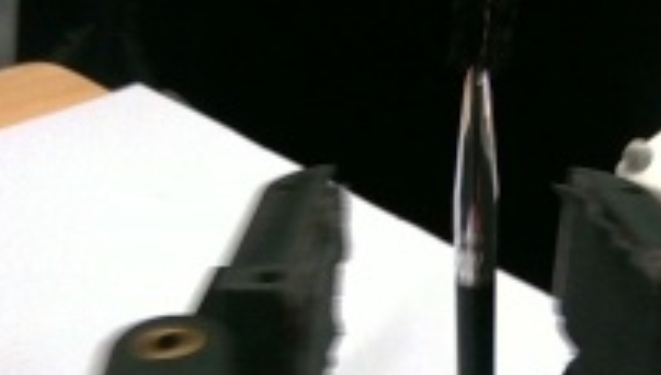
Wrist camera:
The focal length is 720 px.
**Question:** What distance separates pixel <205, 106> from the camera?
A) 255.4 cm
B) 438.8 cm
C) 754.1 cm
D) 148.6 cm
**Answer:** D

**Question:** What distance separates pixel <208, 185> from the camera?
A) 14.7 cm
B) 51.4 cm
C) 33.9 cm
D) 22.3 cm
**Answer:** B

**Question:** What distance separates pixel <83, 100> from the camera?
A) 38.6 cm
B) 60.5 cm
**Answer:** B

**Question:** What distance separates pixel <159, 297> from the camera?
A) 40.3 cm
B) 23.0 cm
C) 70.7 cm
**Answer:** A

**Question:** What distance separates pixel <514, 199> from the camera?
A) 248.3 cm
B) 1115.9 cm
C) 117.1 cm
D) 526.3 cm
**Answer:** C

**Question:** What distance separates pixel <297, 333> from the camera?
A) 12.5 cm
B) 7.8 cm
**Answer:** B

